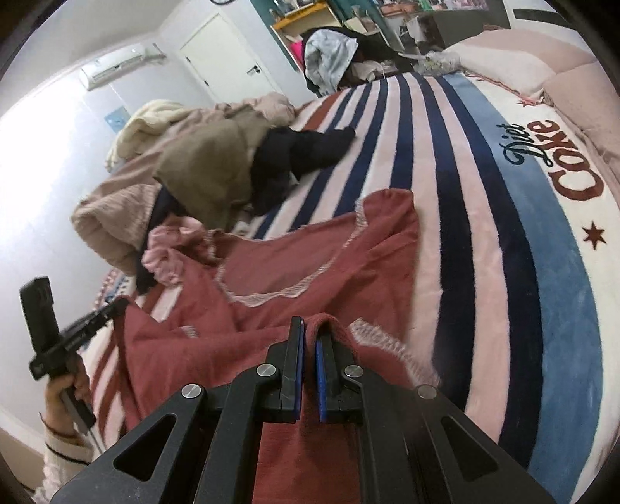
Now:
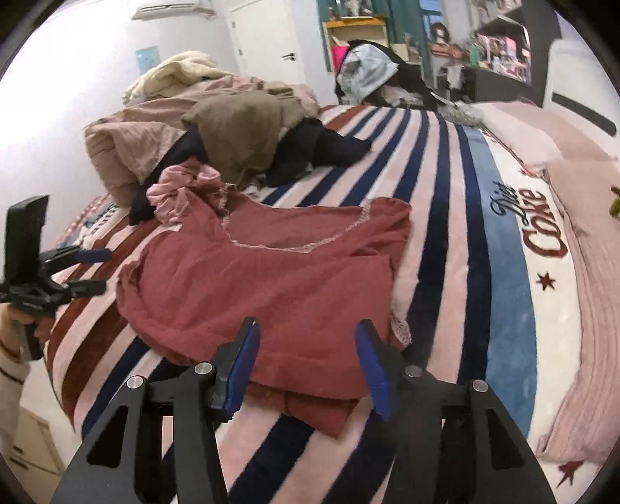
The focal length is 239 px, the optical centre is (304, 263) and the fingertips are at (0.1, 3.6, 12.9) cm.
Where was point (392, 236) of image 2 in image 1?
[398, 240]
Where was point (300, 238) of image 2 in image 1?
[295, 272]
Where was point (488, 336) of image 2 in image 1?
[541, 342]
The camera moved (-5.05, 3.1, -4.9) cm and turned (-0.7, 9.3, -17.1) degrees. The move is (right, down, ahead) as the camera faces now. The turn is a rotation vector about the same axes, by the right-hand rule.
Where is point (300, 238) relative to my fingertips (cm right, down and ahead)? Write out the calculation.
Same point in image 1: (295, 272)
Lens distortion: small
Corrected for the turn = (295, 272) rotated by (0.7, -9.3, 17.1) degrees = (254, 260)
Parallax in x = 254 - 300 = -46 px
Pixels from centre = 254 - 304 = -50 px
Depth = (focal length * move right - pixels from centre * move ahead) / parallax = (239 * (-5.05) - (-50) * (-4.9)) / (-46) = (-1206.95 - 245) / (-46) = -1451.95 / (-46) = 31.6 cm
Right of the camera ≈ -0.4 cm
Down from the camera ≈ -3.4 cm
From the fingertips = (right, down, depth) - fingertips = (-0.4, -3.4, 31.6) - (0.1, 3.6, 12.9) = (-0.5, -7.0, 18.7) cm
If I closed now, would that point be between the fingertips? no
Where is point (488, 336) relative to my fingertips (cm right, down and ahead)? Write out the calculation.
Same point in image 1: (541, 342)
Lens distortion: too large to triangulate
Depth ≈ 17.6 cm
Right of the camera ≈ 18.3 cm
Down from the camera ≈ 7.2 cm
From the fingertips = (right, down, depth) - fingertips = (18.3, 7.2, 17.6) - (0.1, 3.6, 12.9) = (18.2, 3.6, 4.7) cm
If I closed now, would that point be between the fingertips? no
